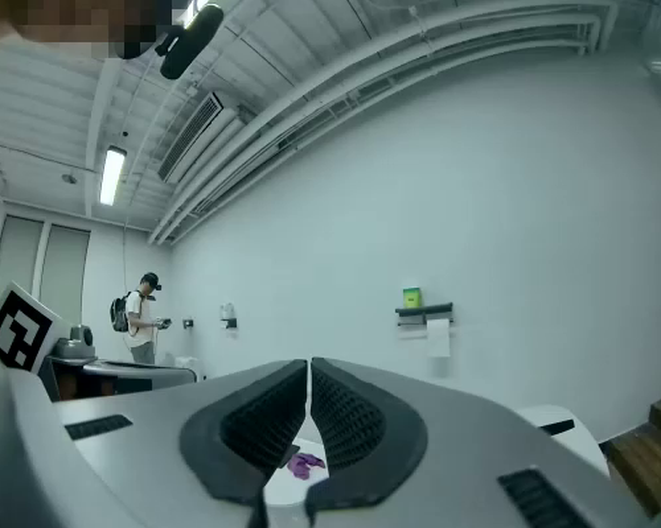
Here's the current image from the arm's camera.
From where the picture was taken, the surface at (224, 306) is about 1.93 m away.
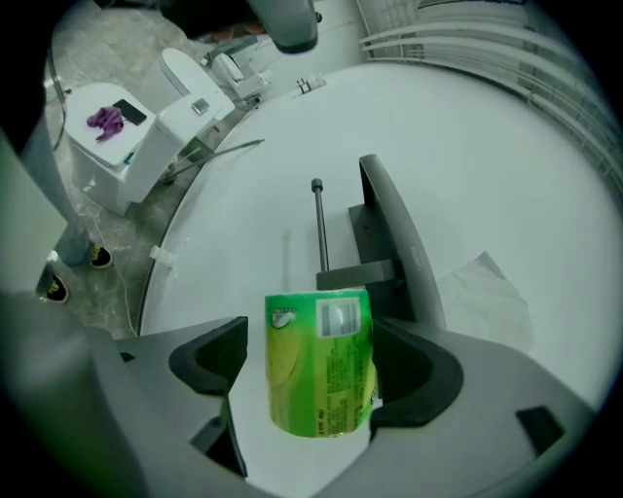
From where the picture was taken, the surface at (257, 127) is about 0.87 m away.
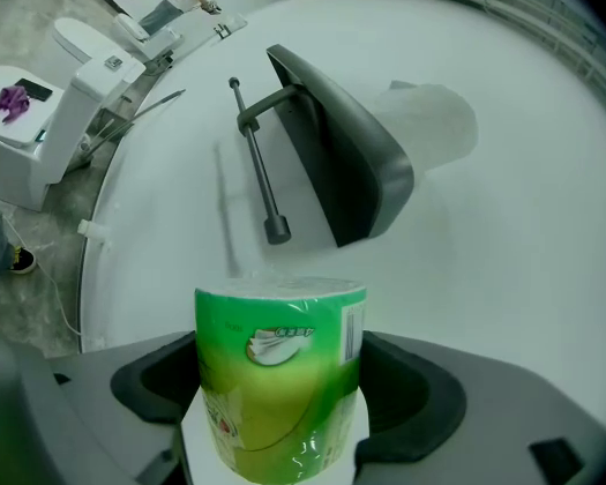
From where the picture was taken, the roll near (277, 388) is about 0.05 m away.
